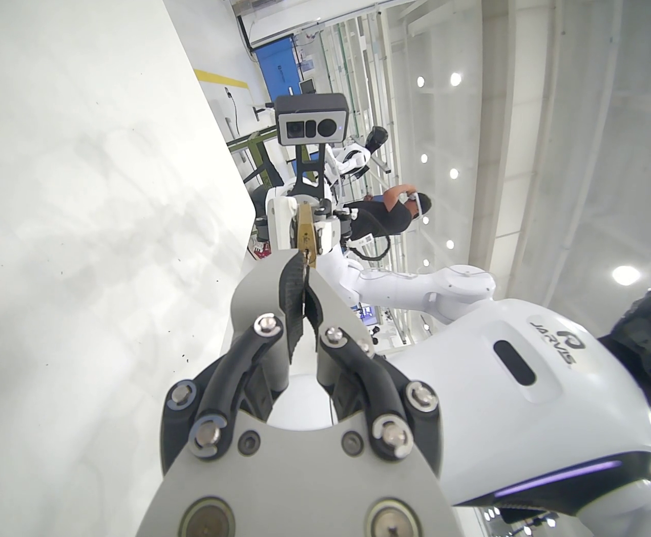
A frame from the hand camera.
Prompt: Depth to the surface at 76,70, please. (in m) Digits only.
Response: 0.207

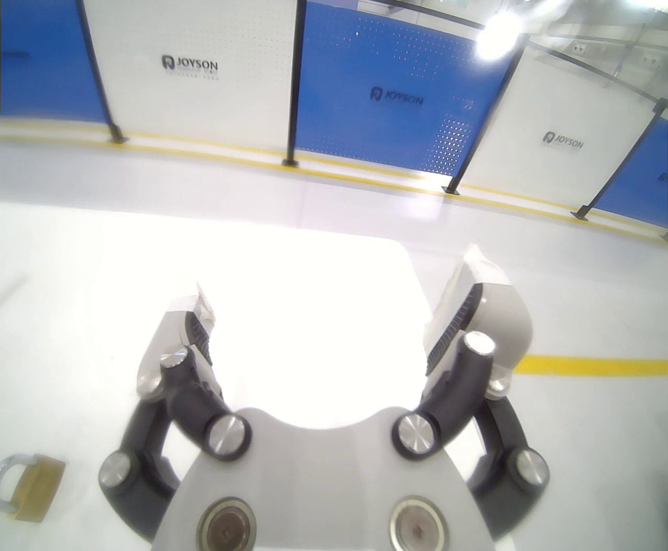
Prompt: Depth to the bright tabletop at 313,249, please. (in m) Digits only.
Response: 0.427

